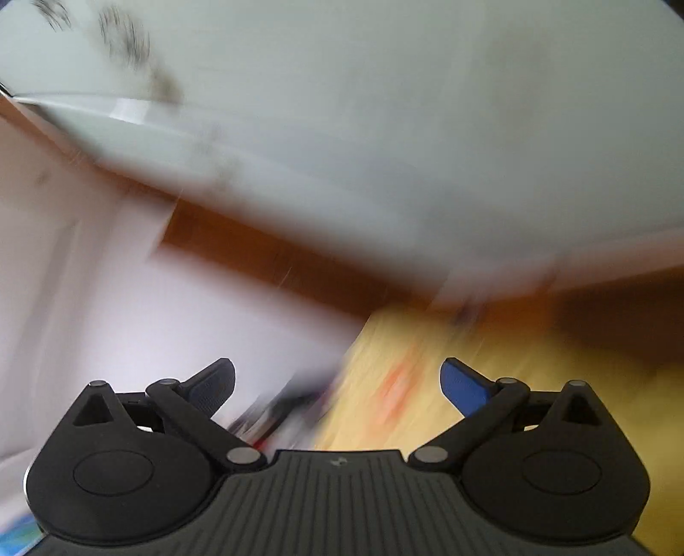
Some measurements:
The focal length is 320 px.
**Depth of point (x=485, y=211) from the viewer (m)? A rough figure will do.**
0.59 meters

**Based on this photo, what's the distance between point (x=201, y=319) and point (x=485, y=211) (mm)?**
2367 millimeters

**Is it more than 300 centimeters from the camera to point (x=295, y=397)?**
No

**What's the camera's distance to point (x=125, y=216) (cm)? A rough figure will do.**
249 centimeters

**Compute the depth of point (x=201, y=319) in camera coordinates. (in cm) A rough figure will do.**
244 centimeters

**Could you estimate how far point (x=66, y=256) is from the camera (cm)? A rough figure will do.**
198 centimeters

